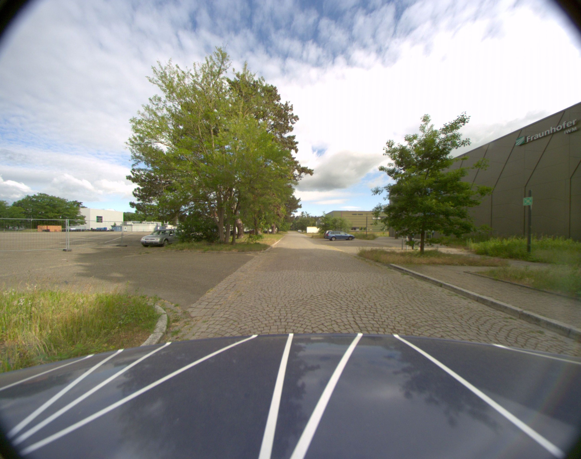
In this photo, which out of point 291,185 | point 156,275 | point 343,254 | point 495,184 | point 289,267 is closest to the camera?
point 156,275

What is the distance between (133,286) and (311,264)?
6694mm

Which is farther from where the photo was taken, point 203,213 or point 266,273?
point 203,213

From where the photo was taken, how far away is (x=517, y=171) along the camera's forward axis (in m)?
17.4

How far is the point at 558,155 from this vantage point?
48.3 feet

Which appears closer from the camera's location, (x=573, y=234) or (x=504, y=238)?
(x=573, y=234)

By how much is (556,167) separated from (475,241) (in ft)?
23.2

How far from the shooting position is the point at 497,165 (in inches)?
752

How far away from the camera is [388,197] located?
10.8 metres

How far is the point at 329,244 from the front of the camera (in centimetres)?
2423

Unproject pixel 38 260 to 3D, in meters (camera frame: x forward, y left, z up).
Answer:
(9.93, 12.33, -1.42)

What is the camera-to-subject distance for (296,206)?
47822 millimetres

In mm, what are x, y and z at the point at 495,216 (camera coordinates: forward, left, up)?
(19299, -19242, 1475)

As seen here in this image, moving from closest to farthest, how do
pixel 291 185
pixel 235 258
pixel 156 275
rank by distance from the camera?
1. pixel 156 275
2. pixel 235 258
3. pixel 291 185

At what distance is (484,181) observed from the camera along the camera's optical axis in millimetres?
20418

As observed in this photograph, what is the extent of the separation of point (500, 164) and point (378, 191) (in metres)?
16.9

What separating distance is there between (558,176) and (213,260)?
959 inches

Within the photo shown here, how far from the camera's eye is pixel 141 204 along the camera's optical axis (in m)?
18.9

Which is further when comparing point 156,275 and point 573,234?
point 573,234

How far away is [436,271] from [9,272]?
630 inches

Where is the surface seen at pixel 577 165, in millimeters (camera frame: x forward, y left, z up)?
(13708, -19232, 4410)

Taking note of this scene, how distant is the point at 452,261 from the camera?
29.6 ft

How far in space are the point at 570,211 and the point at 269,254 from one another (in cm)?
2105
